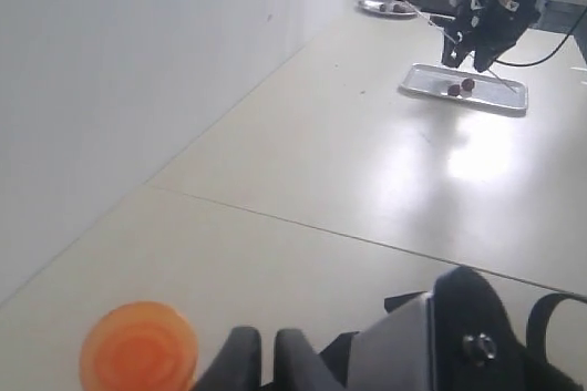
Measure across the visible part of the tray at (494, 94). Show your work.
True span ≈ 24.4 cm
Edges: (407, 75), (527, 100)
Span in pixels = √((527 - 407)² + (100 - 75)²) = 123 px
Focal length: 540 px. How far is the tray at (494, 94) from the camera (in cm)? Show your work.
Distance from the camera = focal length · true span / span in pixels = 540 · 24.4 / 123 = 107.1 cm
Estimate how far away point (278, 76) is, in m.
1.074
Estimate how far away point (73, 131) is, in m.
0.526
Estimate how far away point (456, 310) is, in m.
0.126
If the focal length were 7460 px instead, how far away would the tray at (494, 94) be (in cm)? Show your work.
Distance from the camera = focal length · true span / span in pixels = 7460 · 24.4 / 123 = 1479.9 cm
